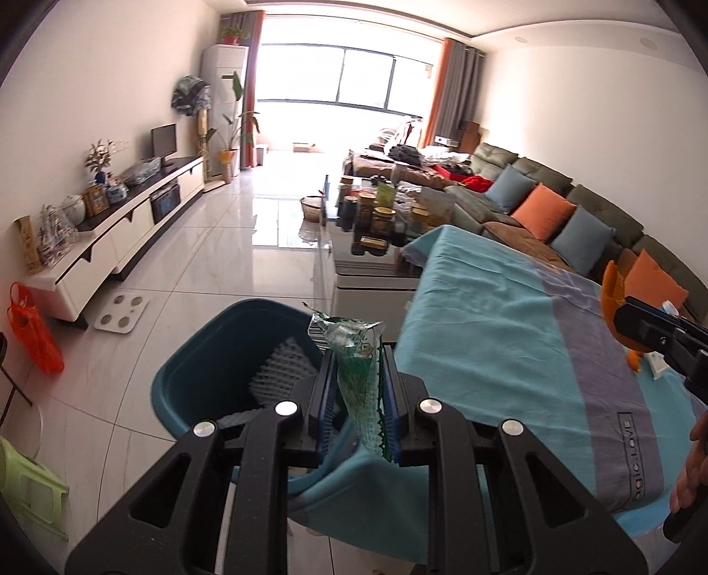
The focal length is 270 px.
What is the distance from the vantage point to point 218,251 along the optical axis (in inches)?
63.63

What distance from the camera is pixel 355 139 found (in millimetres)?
4541

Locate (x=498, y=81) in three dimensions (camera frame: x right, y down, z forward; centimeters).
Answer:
(187.0, -268.4, 243.5)

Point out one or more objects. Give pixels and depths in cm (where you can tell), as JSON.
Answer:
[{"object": "white TV cabinet", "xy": [115, 248]}, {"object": "coffee table", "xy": [376, 266], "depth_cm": 95.4}, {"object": "sofa", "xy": [606, 209]}, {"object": "floor scale", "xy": [122, 312]}, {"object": "green stool", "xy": [27, 487]}, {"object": "orange bag", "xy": [31, 327]}]

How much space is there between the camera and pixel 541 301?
1.077 ft

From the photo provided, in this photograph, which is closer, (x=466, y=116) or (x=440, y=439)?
(x=440, y=439)

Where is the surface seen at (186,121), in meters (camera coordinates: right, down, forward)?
(-1.888, -1.820, 2.163)

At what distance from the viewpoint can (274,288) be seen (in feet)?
4.64

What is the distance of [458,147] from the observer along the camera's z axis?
317.7cm

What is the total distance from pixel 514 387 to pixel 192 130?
3.48 m

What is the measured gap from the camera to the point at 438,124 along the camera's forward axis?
3167mm

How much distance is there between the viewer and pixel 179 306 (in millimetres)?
1157

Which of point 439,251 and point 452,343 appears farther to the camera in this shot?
point 439,251

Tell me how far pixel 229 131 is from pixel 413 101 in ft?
11.38

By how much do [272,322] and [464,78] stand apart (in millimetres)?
4174

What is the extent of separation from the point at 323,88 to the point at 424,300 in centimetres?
518.1

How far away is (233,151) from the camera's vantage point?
2.71m

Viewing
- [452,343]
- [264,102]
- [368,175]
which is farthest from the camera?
[264,102]
